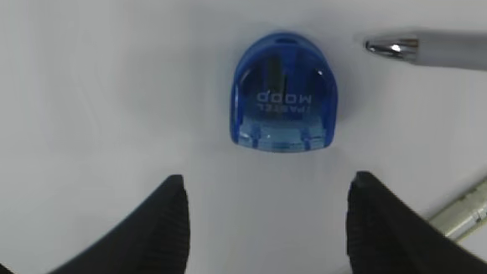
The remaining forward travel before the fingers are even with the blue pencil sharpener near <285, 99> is 2 centimetres.
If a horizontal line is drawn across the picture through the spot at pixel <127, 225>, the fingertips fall above it.
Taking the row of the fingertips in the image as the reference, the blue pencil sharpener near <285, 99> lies above it.
